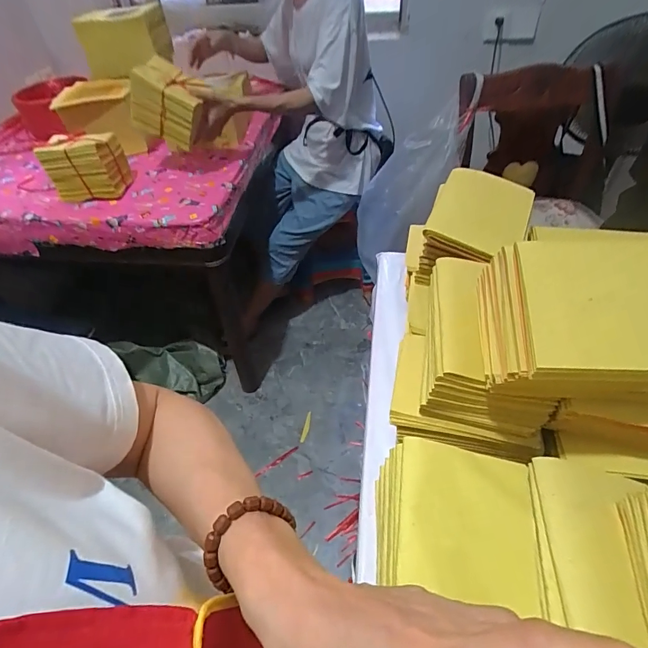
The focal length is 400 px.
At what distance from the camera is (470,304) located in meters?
0.409

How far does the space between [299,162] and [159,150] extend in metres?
0.559

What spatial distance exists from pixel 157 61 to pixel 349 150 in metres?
0.659

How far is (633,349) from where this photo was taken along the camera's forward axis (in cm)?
29.8

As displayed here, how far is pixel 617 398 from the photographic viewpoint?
1.149 ft

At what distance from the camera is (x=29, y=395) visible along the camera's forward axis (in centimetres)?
20.9

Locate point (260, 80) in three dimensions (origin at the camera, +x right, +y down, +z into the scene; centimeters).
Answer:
(-25.7, -98.3, 159.6)

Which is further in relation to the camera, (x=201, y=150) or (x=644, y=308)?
(x=201, y=150)

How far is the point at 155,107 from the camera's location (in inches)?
39.32

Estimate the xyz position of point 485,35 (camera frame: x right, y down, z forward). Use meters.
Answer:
(0.624, -1.112, 1.526)

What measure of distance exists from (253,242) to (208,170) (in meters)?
0.383

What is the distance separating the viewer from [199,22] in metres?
1.961

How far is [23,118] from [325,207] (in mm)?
1129

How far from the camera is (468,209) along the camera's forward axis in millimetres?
604

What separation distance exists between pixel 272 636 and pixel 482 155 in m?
1.363

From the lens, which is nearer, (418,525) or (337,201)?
(418,525)

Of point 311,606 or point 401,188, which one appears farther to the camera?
point 401,188

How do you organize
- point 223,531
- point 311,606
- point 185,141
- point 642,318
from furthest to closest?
point 185,141, point 642,318, point 223,531, point 311,606

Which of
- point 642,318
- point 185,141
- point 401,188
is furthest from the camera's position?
point 401,188

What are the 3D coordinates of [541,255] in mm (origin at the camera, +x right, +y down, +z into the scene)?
(184, -58, 334)

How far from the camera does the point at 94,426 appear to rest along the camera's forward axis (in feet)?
0.769

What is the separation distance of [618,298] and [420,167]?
0.995m

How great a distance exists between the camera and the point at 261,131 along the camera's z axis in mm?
1415
